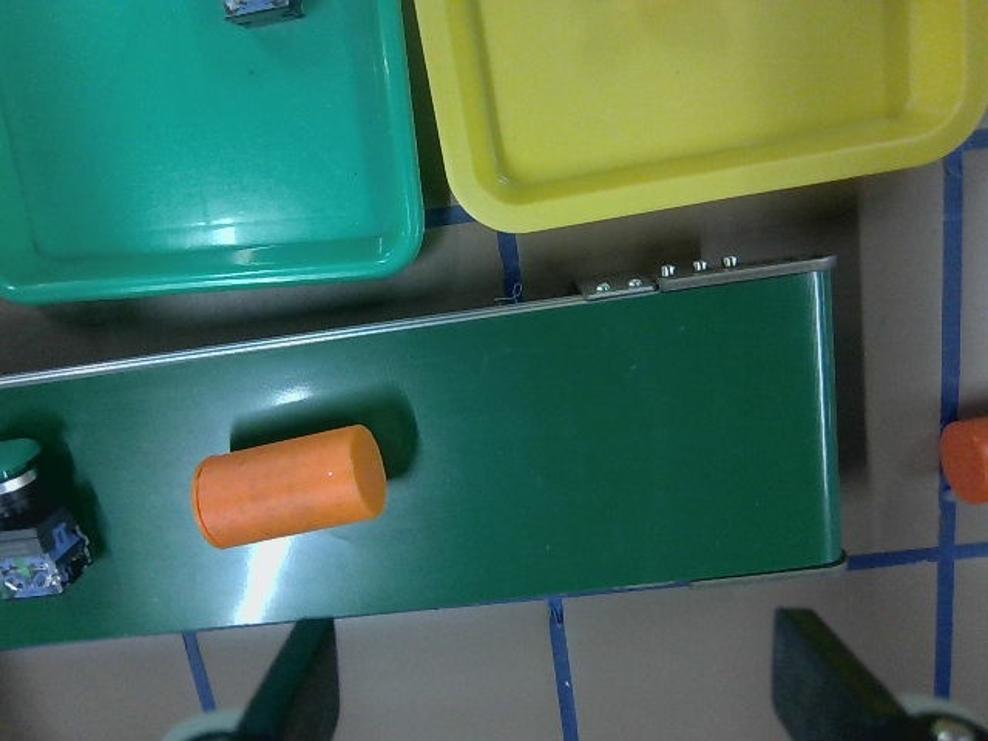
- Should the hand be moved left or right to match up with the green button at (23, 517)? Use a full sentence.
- Relative to the gripper, the green button at (23, 517) is on the left.
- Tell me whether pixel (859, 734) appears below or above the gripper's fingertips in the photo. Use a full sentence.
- Pixel (859, 734) appears below the gripper's fingertips in the photo.
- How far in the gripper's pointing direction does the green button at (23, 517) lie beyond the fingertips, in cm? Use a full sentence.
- The forward offset of the green button at (23, 517) from the gripper's fingertips along the tool axis is 18.9 centimeters.
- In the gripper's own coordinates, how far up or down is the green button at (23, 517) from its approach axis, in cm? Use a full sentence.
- The TCP, moving up or down in the gripper frame to center on the green button at (23, 517), needs to go 3.6 centimeters down.
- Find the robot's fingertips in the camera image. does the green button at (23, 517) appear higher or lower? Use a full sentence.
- The green button at (23, 517) is higher in the camera image.
